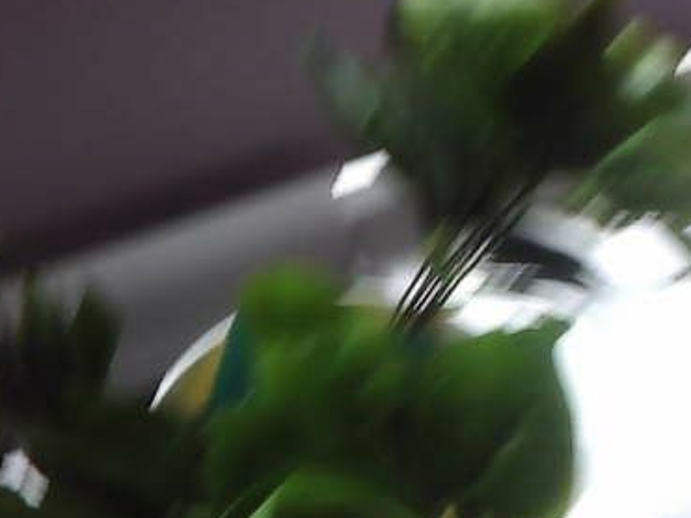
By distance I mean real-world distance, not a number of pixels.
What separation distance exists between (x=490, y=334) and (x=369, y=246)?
38.5 centimetres

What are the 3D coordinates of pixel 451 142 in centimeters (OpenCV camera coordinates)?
(3.7, -4.1, 29.8)

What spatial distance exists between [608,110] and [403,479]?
15.9 centimetres

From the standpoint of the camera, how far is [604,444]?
18.01 inches

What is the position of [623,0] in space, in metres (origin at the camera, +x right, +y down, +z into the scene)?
(0.201, -0.186, 0.614)

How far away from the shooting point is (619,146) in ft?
0.949

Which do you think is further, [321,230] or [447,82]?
[321,230]

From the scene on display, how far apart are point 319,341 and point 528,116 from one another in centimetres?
13.2

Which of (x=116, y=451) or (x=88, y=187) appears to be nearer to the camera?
(x=116, y=451)

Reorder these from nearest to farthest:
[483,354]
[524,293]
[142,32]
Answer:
[483,354] → [524,293] → [142,32]

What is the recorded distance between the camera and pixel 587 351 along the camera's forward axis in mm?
507

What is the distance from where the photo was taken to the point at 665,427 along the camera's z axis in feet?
1.510

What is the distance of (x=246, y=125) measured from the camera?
1.855 feet

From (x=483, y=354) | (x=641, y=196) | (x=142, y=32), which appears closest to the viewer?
(x=483, y=354)

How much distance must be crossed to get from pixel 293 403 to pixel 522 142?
147mm

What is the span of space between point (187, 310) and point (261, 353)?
14.68 inches

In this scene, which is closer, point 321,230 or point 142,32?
point 142,32

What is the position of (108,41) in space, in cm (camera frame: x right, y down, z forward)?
(-13.8, -12.6, 49.9)

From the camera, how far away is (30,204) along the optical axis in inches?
21.24

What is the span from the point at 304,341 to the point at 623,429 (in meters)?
0.310

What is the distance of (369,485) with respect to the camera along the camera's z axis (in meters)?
0.187

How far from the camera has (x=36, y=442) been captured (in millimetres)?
235

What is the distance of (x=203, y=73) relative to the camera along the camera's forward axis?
532mm
